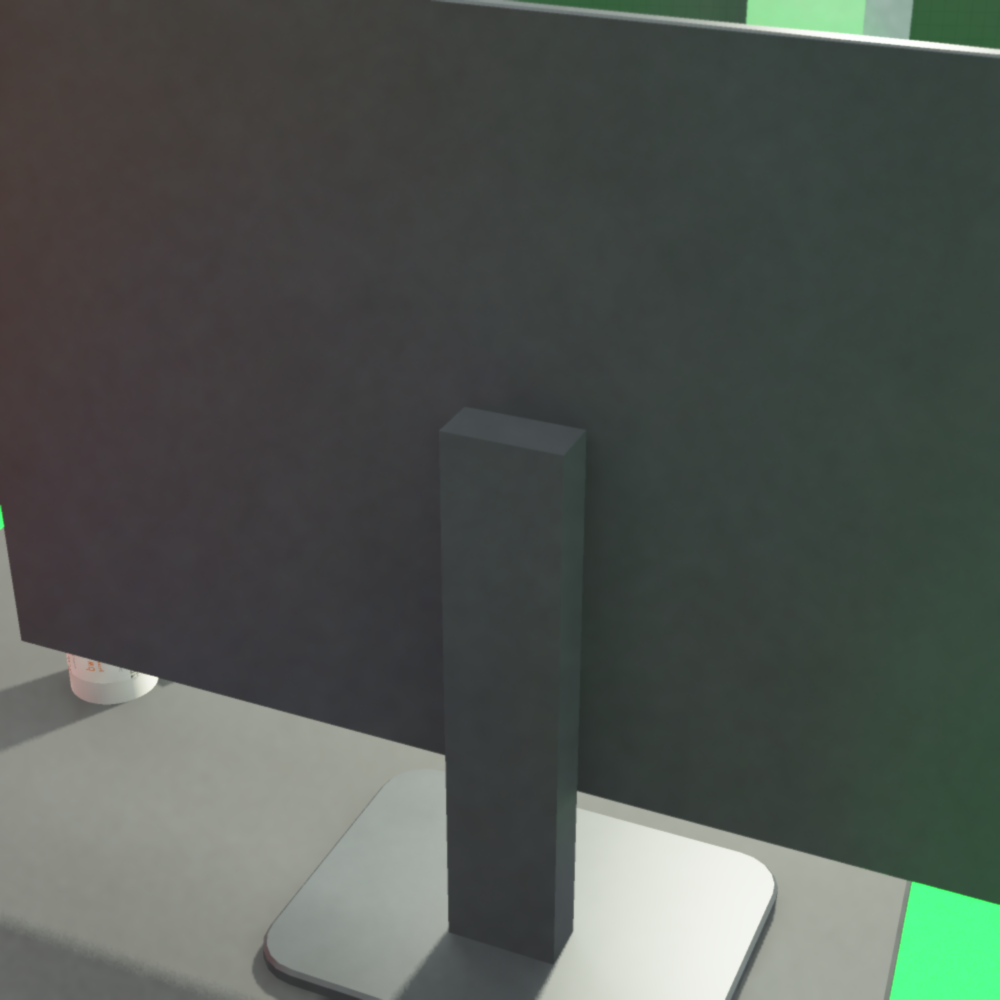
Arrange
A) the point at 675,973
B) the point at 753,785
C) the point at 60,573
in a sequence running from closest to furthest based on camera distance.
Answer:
the point at 753,785, the point at 675,973, the point at 60,573

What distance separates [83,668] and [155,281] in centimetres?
32.5

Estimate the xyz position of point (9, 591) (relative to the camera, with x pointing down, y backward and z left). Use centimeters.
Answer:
(6.0, -114.1, 32.0)

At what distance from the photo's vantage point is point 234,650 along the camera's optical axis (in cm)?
85.8

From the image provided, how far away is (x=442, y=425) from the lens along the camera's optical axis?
0.747 metres

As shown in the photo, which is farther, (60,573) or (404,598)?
(60,573)

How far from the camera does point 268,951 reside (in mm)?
834

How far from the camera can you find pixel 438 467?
0.758 metres

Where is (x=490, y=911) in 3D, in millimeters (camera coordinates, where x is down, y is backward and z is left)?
(195, -827, 4)

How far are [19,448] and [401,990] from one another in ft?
1.047

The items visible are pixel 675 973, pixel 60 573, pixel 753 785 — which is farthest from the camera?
pixel 60 573

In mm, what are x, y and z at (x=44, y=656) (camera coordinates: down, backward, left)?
(96, -1074, 280)

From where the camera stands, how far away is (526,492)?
71.2cm

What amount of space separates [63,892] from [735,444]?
42.9 centimetres

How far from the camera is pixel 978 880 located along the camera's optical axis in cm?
73.8

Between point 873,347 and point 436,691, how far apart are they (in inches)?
10.91

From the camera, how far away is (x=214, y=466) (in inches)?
31.90

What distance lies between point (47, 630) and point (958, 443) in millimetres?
486

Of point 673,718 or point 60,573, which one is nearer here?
point 673,718

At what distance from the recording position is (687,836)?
0.924m

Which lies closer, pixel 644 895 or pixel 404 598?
pixel 404 598

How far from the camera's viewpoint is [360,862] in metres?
0.890

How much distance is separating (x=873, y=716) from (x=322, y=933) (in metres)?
0.294
